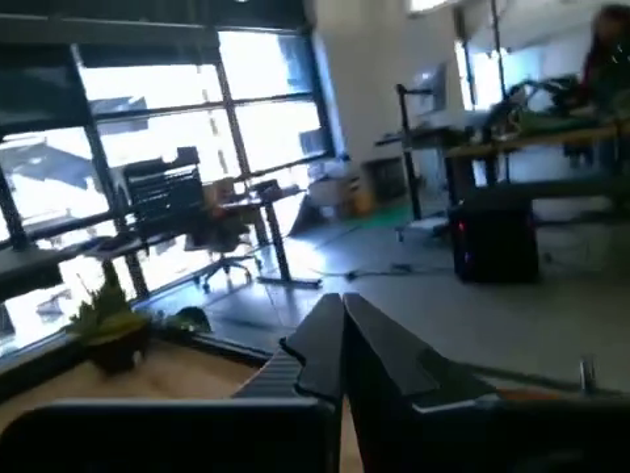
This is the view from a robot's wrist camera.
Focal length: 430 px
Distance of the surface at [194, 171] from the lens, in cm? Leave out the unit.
267.5
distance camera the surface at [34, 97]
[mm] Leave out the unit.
3046
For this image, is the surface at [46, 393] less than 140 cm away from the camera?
Yes
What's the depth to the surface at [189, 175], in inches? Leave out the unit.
104.4
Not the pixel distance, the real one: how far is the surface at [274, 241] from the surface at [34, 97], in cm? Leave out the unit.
213.0
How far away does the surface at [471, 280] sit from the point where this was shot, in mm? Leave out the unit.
2939
